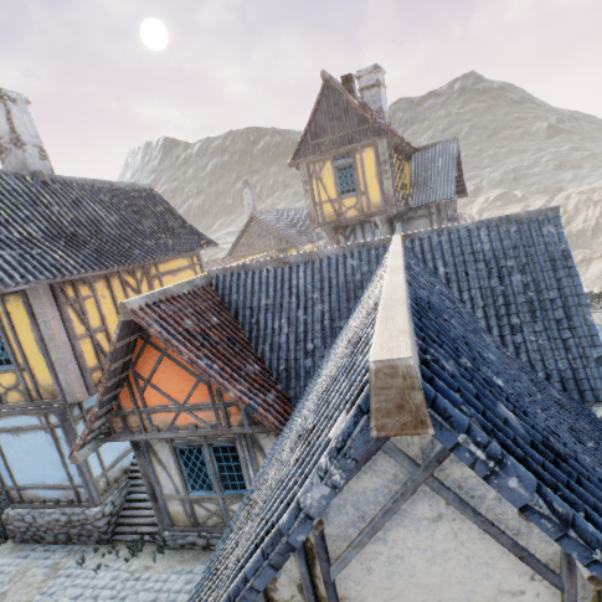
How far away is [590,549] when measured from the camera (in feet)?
4.94

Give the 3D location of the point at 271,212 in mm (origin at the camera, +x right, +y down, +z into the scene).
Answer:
(-2383, -7000, 32833)

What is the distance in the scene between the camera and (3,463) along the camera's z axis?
421 inches

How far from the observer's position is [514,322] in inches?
287

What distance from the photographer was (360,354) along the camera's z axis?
2.50 meters

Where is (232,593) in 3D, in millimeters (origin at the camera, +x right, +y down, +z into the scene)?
(-358, 1540, 1967)

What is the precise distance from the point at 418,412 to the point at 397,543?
1719mm

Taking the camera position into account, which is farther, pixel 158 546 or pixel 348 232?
pixel 348 232

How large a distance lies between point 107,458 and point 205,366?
6199 mm

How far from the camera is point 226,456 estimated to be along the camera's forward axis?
8699 millimetres

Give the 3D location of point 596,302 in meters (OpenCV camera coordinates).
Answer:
(16.48, 0.13, 22.07)

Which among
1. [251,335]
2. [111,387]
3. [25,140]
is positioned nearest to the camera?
[111,387]

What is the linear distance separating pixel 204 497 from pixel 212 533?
102 cm

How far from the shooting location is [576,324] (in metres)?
6.94

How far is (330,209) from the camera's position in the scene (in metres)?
18.9

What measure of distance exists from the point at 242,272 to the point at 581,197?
7297 centimetres

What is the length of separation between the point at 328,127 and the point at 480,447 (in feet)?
61.2

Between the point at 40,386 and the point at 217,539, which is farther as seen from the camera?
the point at 40,386

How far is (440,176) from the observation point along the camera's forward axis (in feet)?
69.8

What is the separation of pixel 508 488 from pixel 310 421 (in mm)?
1622

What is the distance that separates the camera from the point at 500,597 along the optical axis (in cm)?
254

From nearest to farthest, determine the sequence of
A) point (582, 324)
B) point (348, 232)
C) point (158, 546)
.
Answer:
1. point (582, 324)
2. point (158, 546)
3. point (348, 232)

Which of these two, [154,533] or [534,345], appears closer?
[534,345]
